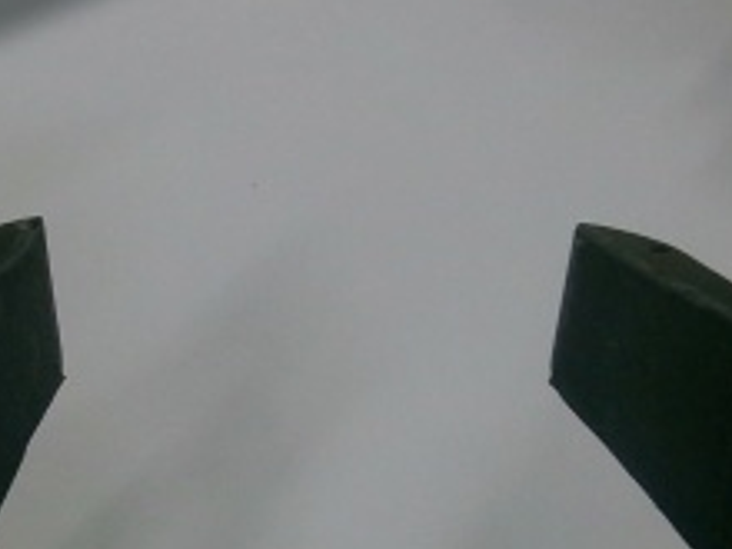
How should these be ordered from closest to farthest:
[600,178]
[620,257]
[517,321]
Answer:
[620,257] → [517,321] → [600,178]

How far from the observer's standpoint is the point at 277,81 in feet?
0.751

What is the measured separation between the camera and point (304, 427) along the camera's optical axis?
16.9 centimetres

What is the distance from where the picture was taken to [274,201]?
0.202 m

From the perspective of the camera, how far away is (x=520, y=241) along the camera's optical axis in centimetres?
22.5

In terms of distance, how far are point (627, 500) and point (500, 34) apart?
0.171 meters

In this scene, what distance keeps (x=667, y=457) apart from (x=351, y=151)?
14.9 cm

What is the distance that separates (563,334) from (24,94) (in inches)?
6.36

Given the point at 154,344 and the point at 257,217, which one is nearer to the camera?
the point at 154,344

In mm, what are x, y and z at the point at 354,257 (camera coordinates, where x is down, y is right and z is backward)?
(-5, -4, -201)

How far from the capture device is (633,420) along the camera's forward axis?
3.81 inches

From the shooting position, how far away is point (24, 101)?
19.2cm

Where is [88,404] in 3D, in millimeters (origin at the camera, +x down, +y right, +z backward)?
(29, -62, -154)

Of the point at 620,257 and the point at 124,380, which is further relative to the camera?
the point at 124,380

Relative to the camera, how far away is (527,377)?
0.198 meters

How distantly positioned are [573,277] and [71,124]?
14.7 cm

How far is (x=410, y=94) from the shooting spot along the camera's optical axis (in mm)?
245

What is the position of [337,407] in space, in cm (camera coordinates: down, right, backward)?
(3.2, -0.7, -17.5)

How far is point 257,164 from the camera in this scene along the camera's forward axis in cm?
20.8

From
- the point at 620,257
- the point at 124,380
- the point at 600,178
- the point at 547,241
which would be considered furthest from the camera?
the point at 600,178

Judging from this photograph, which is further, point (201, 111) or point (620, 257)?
point (201, 111)

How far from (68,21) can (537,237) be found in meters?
0.159
